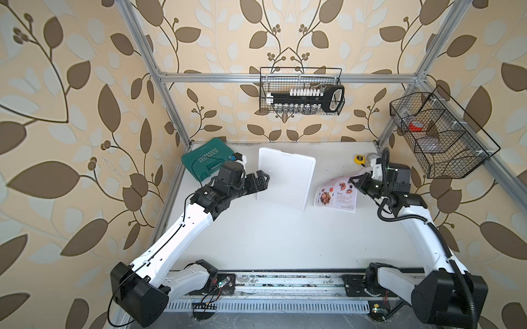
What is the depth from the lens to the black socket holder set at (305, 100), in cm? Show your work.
Physical span ≈ 10.4 cm
Edge pixels: (305, 88), (305, 112)
Span in pixels = 112 − 88 = 24 px
Focal length ≈ 200 px
Depth = focal length × physical span ÷ span in pixels = 200 × 10.4 ÷ 24 = 86.7 cm
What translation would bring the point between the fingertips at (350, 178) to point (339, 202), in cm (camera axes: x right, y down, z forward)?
-4.0, 10.0, 0.6
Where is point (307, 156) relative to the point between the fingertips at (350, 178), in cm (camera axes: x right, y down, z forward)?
-18.4, -8.6, -4.6
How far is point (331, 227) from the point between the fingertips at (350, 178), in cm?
22.7
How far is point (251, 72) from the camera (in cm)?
92.6
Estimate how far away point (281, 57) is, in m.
0.88
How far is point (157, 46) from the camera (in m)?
0.85
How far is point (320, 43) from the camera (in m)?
0.83
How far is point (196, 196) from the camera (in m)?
0.52
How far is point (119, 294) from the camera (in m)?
0.41
